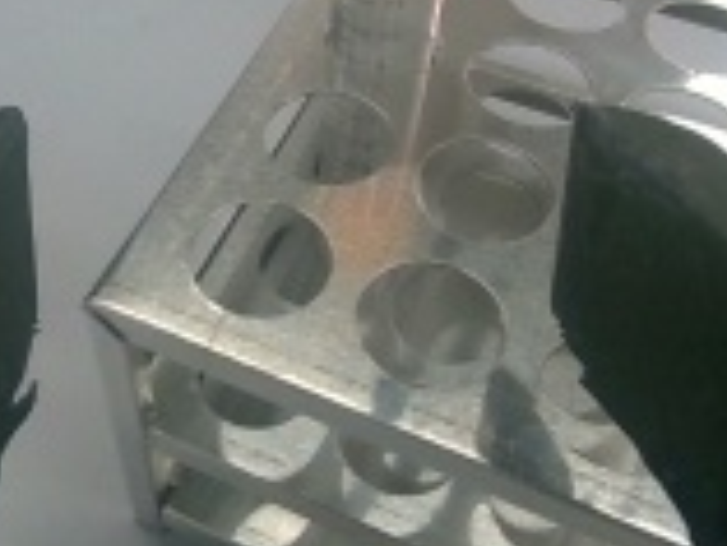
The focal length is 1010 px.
(1) Straight-line distance, the spot at pixel column 233, row 358 to the spot at pixel column 608, row 187? (Unit: inches) Just the number.
Solution: 2
(2) Straight-line distance, the spot at pixel column 321, row 386 to the spot at pixel column 81, row 16? (Unit: inches) Just the number.
Solution: 7
(3) Straight-line distance, the spot at pixel column 30, row 39 to the spot at pixel column 465, row 48? (Unit: inches) Just the number.
Solution: 6
(4) Along the viewing direction, how far away is the spot at pixel column 30, row 39? (Unit: inches) Just the number.
Solution: 10
(5) please estimate depth for the spot at pixel column 317, row 117
(Unit: inches) Just the number.
Solution: 6
(6) i need the depth for the spot at pixel column 81, row 16
(Unit: inches) Just the number.
Solution: 10
